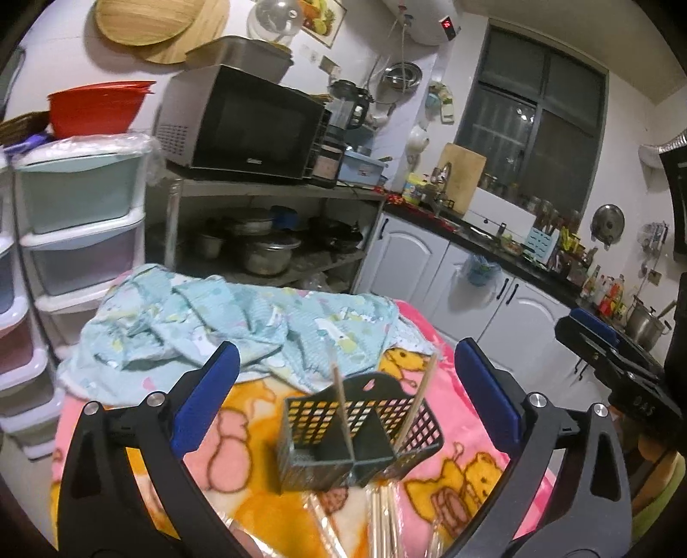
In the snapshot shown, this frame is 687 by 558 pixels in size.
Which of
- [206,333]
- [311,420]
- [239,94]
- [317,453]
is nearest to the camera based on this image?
[311,420]

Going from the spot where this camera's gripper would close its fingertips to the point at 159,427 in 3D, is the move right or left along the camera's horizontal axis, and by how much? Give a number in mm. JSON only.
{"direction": "left", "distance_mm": 52}

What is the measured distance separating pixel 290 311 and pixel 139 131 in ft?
2.490

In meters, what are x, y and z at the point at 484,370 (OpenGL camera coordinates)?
(0.052, -0.035, -0.083)

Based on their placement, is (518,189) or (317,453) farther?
(518,189)

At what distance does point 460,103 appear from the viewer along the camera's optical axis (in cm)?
155.6

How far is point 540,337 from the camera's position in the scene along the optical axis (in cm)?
115.5

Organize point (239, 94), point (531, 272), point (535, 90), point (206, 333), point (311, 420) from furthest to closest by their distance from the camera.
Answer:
point (535, 90)
point (531, 272)
point (239, 94)
point (206, 333)
point (311, 420)

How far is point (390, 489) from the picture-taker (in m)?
0.268

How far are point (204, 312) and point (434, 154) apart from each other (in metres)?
1.894

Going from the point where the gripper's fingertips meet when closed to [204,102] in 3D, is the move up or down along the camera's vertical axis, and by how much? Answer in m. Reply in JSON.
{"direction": "up", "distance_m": 0.415}

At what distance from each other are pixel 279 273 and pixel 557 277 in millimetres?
1709

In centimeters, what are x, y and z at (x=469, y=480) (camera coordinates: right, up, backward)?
(20.5, -33.5, -29.3)

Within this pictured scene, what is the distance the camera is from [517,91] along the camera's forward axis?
4.548ft

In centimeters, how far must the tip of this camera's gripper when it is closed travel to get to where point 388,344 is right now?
46.5

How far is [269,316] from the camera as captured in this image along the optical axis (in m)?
0.451

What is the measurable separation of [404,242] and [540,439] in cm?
146.9

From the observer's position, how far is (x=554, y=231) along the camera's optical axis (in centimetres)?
141.7

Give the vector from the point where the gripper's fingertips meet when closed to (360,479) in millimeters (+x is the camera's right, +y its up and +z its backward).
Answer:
(22, -221, -125)

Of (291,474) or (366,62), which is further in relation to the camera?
(366,62)

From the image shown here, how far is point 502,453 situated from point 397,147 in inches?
68.19

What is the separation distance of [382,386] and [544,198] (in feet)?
6.564

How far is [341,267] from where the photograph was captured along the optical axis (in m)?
1.640

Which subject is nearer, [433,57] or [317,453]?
[317,453]

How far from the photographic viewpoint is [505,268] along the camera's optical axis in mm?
1207

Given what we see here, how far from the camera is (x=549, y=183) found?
1.441m

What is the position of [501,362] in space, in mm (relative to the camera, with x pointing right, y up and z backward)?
(945, -533, -1311)
